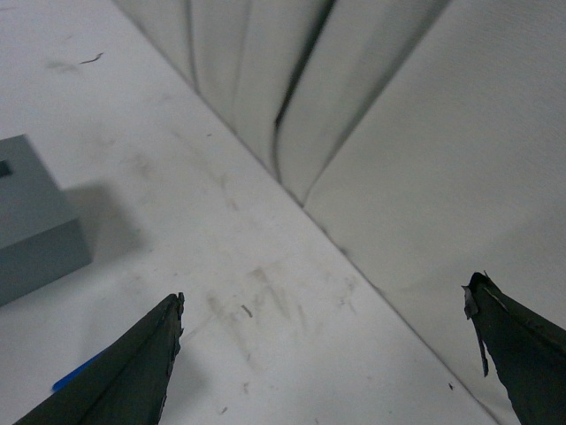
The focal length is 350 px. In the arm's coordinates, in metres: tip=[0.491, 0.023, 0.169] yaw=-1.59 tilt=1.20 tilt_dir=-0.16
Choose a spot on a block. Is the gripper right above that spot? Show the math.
Block: pixel (44, 247)
Going straight down, the gripper lands at: (189, 414)
Offset right in the picture ≈ -0.130 m
Offset up in the picture ≈ 0.093 m
Picture right, in the arm's axes = (cos(yaw), sin(yaw)) = (cos(-1.59), sin(-1.59)) = (-0.019, -1.000)
Picture up, in the arm's axes = (-sin(yaw), cos(yaw)) = (1.000, -0.019)
Move = offset right × picture right + offset up × picture up = -0.130 × (-0.019, -1.000) + 0.093 × (1.000, -0.019) = (0.095, 0.128) m
New position = tip + move = (0.491, 0.023) + (0.095, 0.128) = (0.586, 0.151) m
Length of the move = √(0.095² + 0.128²) = 0.159 m
Lined up (within 0.02 m)? 0.159 ≥ 0.02, so no
